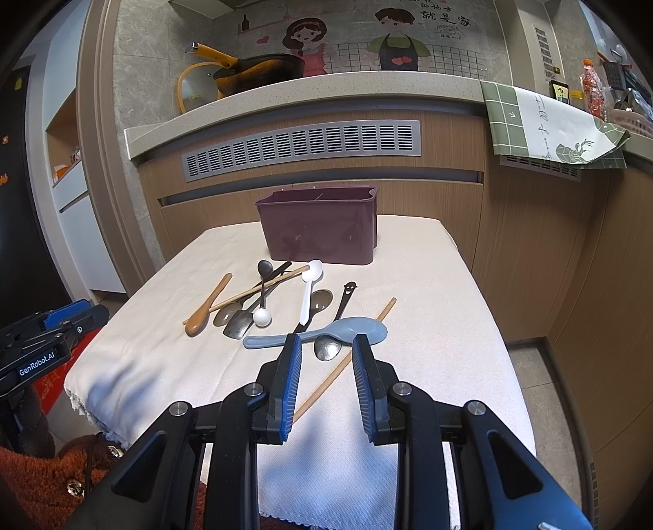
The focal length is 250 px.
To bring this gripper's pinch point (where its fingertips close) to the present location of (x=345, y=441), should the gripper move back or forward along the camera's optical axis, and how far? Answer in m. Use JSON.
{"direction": "forward", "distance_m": 0.034}

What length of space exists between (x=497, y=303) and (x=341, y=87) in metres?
0.683

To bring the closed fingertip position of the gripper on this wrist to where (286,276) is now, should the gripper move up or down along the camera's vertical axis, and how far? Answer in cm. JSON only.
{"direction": "up", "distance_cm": 3.7}

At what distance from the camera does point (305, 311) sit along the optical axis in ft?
0.962

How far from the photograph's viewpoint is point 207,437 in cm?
6.3

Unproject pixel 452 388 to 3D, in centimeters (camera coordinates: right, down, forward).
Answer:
(11.4, 10.0, 18.7)

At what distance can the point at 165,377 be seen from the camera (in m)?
0.225

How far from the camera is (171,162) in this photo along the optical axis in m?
0.549

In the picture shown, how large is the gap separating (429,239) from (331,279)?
213 mm

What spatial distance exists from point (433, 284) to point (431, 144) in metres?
0.319

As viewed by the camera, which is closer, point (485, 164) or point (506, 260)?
point (485, 164)

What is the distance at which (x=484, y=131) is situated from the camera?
1.285ft

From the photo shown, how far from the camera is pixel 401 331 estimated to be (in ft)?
0.847

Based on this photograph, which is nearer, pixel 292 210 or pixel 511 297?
pixel 292 210

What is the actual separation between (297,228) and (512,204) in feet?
1.649

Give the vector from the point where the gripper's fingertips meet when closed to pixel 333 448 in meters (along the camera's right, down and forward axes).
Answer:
(0.006, 0.094, 0.030)

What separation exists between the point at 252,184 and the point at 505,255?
2.180 feet

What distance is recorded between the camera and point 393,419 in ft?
0.221

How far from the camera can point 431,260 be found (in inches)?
14.69

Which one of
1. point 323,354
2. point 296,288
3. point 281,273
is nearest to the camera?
point 323,354

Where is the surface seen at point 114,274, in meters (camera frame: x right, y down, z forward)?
(-1.296, -0.011, 1.144)

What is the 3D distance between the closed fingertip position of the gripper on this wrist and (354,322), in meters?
0.128

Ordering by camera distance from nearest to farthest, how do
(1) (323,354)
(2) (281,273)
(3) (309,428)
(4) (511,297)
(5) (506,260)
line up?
(3) (309,428)
(1) (323,354)
(2) (281,273)
(5) (506,260)
(4) (511,297)

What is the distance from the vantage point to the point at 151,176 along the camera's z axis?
578 millimetres

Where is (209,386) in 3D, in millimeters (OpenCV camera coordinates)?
(-115, 111, 217)

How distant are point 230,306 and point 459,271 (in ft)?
1.096

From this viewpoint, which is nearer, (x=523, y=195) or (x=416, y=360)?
(x=416, y=360)
